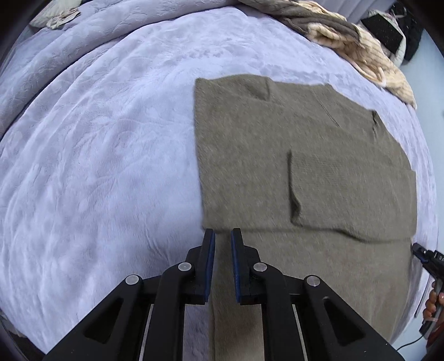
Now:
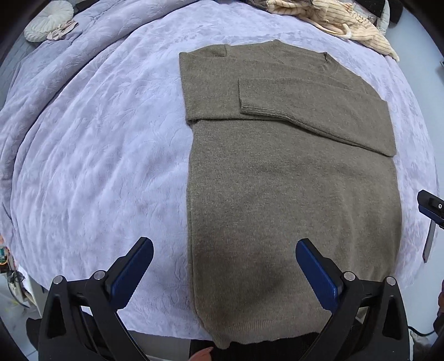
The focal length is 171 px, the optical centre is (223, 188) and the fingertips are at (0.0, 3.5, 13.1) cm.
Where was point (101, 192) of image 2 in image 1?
[77, 301]
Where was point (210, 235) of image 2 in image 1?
out of view
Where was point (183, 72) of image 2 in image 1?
[200, 120]
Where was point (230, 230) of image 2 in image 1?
out of view
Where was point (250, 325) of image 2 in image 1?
out of view
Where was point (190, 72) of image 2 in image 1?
[213, 122]
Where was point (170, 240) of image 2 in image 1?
out of view
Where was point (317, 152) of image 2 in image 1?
[362, 270]
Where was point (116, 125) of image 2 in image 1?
[85, 204]
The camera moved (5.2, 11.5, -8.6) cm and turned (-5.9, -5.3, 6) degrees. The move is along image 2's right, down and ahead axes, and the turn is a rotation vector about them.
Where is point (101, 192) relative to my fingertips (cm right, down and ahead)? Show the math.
Match in image 1: (77, 301)
Lens distortion: too large to triangulate
Depth by eye ≈ 20.7 cm
Right of the camera ≈ -18.1 cm
Down from the camera ≈ 0.7 cm
Offset = (right, down, depth) - fingertips = (-18.1, 0.7, 20.7) - (0.0, 3.5, 13.1) = (-18.1, -2.8, 7.6) cm
If I closed now, would that point be between the fingertips? no
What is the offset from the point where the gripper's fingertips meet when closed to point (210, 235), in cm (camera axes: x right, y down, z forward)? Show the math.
Match in image 1: out of view, so can't triangulate
Depth by eye ≈ 19.9 cm
Right of the camera ≈ -1.6 cm
Down from the camera ≈ 5.6 cm
Offset = (right, down, depth) - fingertips = (-1.6, 5.6, 19.9) - (0.0, 3.5, 13.1) = (-1.6, 2.1, 6.8) cm
If I closed now, would that point be between the fingertips? no
